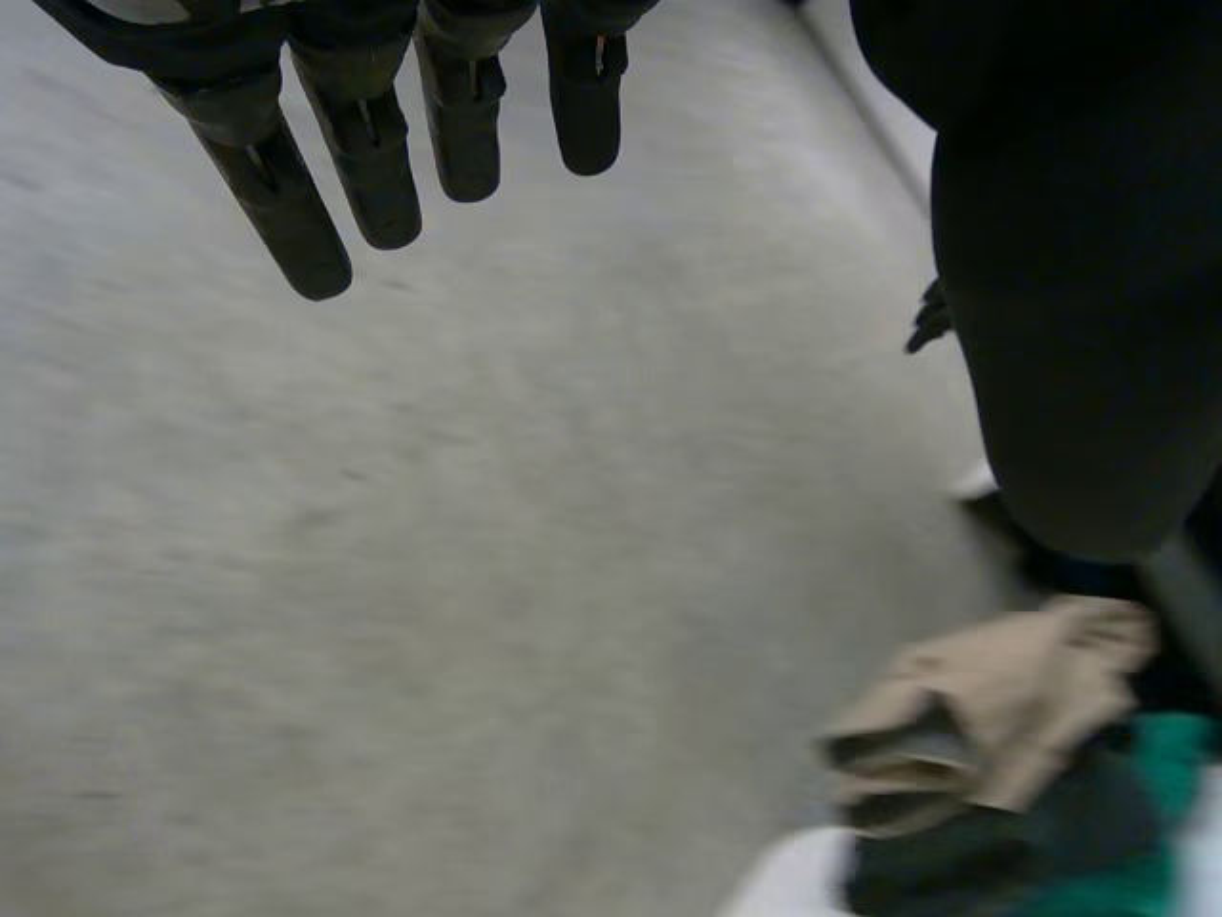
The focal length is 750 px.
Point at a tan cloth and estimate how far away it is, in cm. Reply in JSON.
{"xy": [982, 711], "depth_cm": 49.8}
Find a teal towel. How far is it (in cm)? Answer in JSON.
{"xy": [1173, 749], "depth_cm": 54.3}
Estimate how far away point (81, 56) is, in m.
0.778
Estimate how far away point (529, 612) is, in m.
0.820
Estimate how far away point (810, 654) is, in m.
1.088
